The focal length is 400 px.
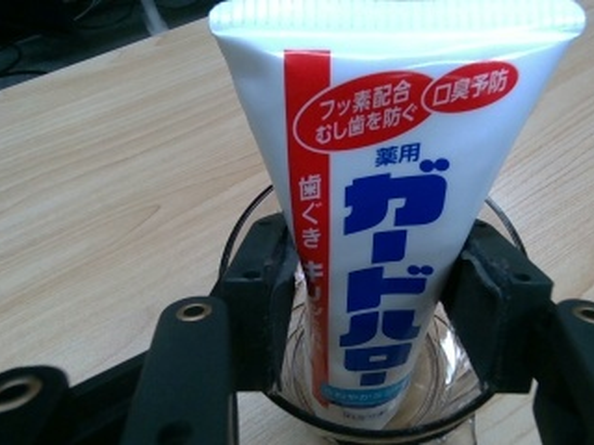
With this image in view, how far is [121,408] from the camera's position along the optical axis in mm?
67

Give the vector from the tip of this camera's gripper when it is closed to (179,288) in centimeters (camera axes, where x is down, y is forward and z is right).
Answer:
(2.7, 10.2, -7.9)

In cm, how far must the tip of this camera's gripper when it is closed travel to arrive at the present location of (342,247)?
4.1

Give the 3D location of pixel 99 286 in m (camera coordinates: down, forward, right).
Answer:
(0.034, 0.220, -0.103)

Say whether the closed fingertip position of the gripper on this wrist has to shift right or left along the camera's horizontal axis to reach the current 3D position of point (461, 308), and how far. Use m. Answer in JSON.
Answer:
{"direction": "right", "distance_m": 0.017}

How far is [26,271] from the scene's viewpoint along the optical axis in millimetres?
230

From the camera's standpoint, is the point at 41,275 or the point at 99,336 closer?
the point at 99,336

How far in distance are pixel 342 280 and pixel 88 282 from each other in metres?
0.188

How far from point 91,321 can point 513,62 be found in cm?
21.7

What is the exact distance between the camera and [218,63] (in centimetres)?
31.7

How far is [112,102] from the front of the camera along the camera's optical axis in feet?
0.993

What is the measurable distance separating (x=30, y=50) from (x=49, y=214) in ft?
5.206

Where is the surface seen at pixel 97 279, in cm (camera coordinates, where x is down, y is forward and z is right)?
(3.0, 22.3, -10.6)

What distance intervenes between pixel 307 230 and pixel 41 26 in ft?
5.566

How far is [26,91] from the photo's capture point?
319 millimetres

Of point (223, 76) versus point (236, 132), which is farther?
point (223, 76)

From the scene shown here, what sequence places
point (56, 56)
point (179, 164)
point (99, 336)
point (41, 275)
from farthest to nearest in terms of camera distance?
point (56, 56)
point (179, 164)
point (41, 275)
point (99, 336)

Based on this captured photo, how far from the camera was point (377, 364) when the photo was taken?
98mm

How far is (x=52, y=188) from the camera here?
262 mm

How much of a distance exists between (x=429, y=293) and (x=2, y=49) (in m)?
1.877

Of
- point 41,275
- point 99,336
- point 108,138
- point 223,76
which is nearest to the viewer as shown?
point 99,336

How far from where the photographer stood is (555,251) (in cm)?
20.1

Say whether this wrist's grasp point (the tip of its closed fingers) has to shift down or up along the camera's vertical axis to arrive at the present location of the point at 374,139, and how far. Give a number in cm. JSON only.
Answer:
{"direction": "up", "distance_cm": 1.9}

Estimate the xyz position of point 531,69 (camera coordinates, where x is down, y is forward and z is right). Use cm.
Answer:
(-2.1, 5.1, 3.2)

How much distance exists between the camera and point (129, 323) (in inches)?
8.14

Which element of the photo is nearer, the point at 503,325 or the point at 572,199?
the point at 503,325

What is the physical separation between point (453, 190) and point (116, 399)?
0.211 feet
